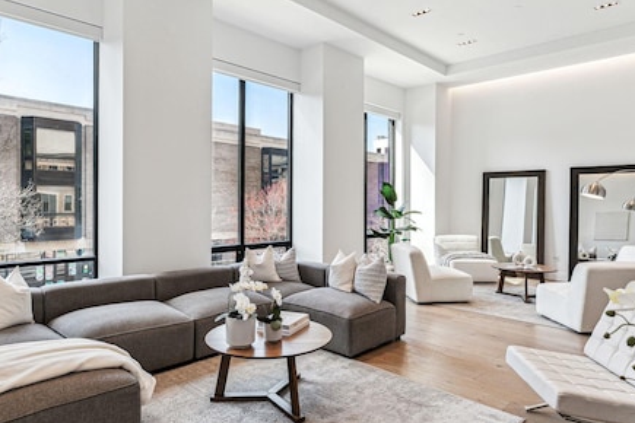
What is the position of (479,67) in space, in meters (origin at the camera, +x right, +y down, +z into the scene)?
(2.65, -2.36, 7.23)

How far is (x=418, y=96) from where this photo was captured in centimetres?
840

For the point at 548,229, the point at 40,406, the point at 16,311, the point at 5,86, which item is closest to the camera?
the point at 40,406

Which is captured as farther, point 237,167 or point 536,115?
point 536,115

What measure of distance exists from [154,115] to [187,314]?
198 cm

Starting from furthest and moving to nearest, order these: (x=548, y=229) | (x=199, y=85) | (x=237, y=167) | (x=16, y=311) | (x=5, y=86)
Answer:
(x=548, y=229), (x=237, y=167), (x=199, y=85), (x=5, y=86), (x=16, y=311)

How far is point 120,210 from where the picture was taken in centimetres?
417

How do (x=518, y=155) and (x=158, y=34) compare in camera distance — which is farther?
(x=518, y=155)

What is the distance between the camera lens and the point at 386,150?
845 cm

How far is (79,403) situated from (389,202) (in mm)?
6011

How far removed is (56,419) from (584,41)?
7.19 m

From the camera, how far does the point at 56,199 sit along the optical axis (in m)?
4.26

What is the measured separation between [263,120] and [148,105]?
207 centimetres

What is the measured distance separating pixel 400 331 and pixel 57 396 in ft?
9.90

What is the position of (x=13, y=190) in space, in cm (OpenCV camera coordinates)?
(-276, -20, 401)

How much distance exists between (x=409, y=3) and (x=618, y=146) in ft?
13.2

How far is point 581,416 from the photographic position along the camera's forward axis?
2318 millimetres

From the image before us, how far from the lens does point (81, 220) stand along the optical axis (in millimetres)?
4421

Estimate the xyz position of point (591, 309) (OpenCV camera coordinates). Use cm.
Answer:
(277, 99, 451)

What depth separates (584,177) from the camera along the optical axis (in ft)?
22.8

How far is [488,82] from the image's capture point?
8.02 meters

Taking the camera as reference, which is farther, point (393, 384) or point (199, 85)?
point (199, 85)

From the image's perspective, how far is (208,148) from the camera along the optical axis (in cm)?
480
